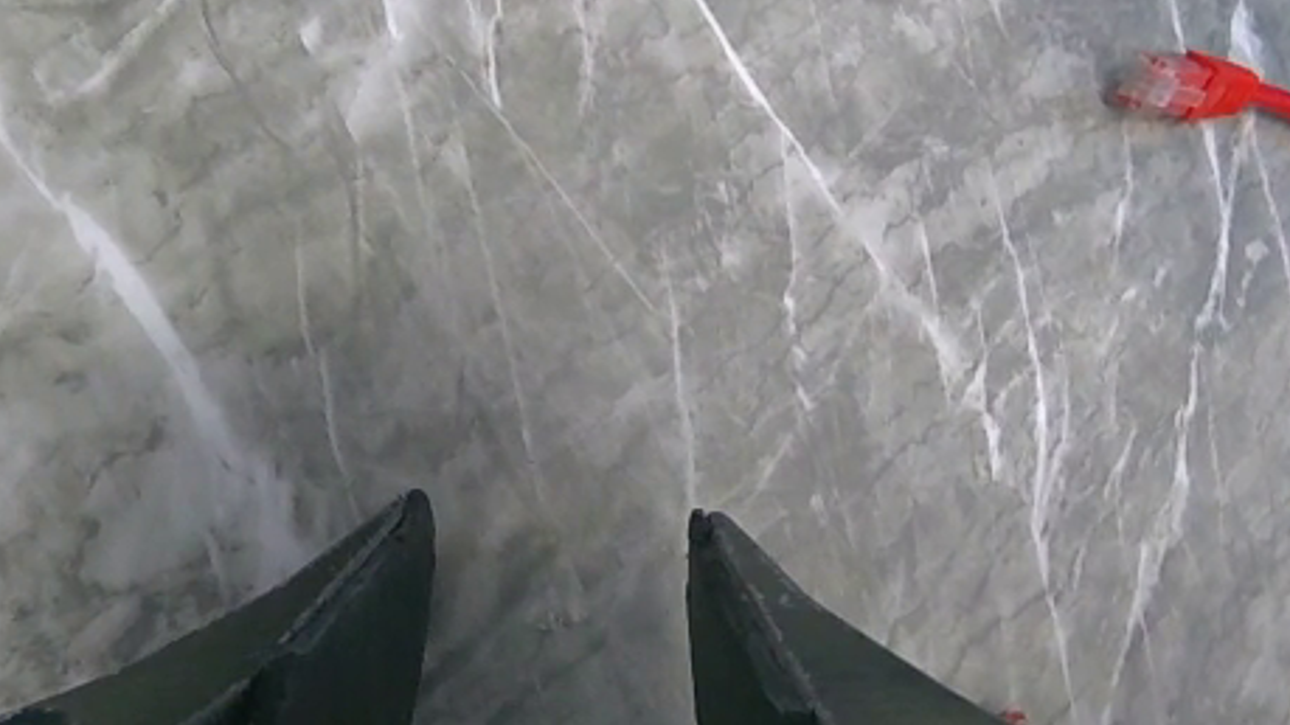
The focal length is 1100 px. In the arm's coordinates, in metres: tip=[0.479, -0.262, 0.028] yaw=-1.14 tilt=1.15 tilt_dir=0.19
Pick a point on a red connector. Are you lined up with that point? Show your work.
Red connector: pixel (1193, 85)
Where the gripper would land if it went straight down: (513, 538)
Offset right in the picture ≈ 0.150 m
Offset up in the picture ≈ 0.104 m
Picture right, in the arm's axes = (cos(yaw), sin(yaw)) = (cos(-1.14), sin(-1.14)) = (0.418, -0.909)
Picture up, in the arm's axes = (-sin(yaw), cos(yaw)) = (0.909, 0.418)
Move = offset right · picture right + offset up · picture up = 0.150 · (0.418, -0.909) + 0.104 · (0.909, 0.418) = (0.157, -0.093) m
Target = tip + move = (0.479, -0.262) + (0.157, -0.093) = (0.636, -0.355) m
Distance to move = √(0.157² + (-0.093)²) = 0.182 m
Lined up (within 0.02 m)? 0.182 ≥ 0.02, so no
